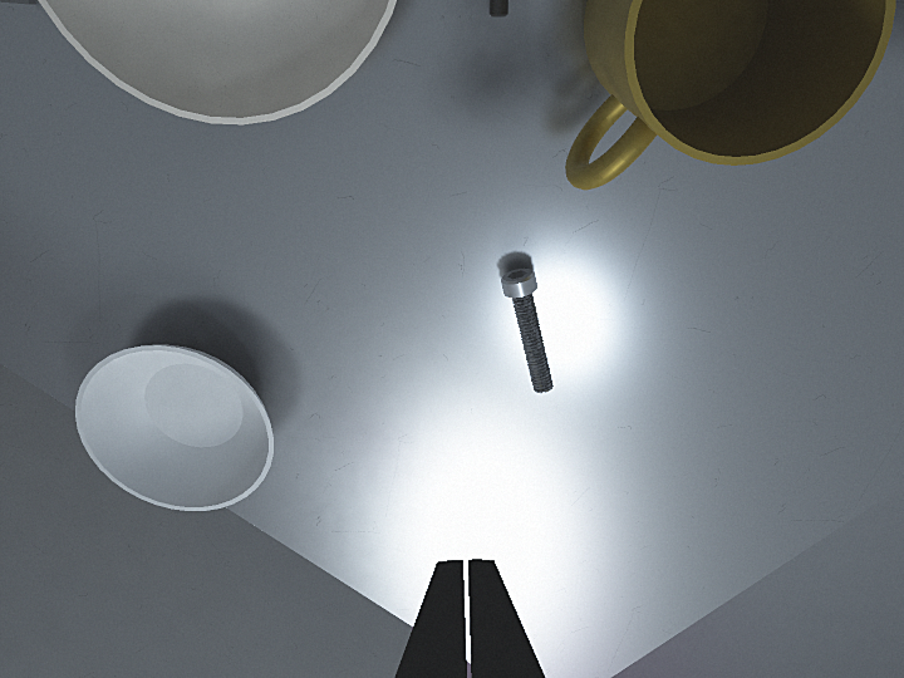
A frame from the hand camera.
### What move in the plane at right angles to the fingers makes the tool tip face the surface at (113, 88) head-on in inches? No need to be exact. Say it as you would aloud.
left: seven inches / up: one inch

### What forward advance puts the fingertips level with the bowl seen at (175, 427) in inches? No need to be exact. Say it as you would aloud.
eleven inches

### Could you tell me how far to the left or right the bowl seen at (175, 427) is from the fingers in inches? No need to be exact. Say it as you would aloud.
left: seven inches

